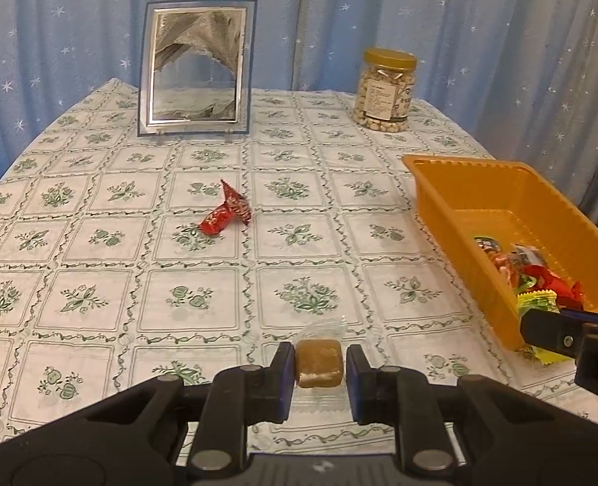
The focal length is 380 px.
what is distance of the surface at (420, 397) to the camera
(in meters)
0.082m
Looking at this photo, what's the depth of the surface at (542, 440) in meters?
0.055m
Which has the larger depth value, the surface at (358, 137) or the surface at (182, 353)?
The surface at (358, 137)
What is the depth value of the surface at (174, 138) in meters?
0.543m
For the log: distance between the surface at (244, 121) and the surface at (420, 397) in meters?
0.523m
